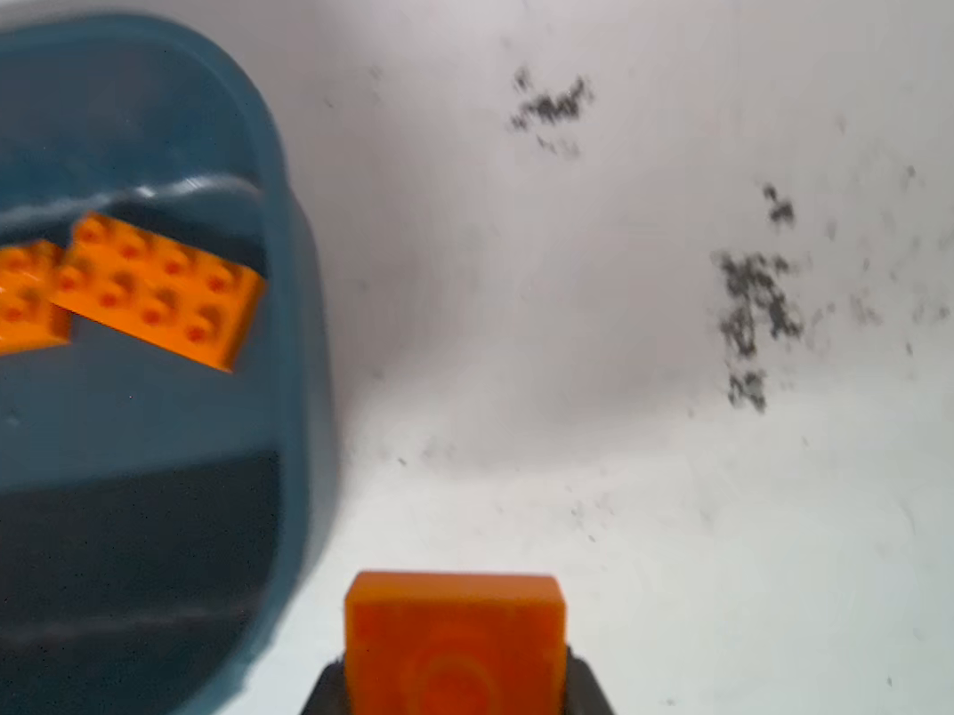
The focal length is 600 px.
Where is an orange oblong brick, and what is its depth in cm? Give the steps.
Position in the image: (146, 285)
Edges: (66, 255), (250, 325)
Size in pixels = sqrt((250 - 66)^2 + (325 - 255)^2) = 197 px
True size: about 6.7 cm
Distance = focal length * true size / size in pixels = 600 * 6.7 / 197 = 20.4 cm
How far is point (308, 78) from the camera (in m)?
0.21
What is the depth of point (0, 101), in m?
0.17
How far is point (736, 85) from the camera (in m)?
0.20
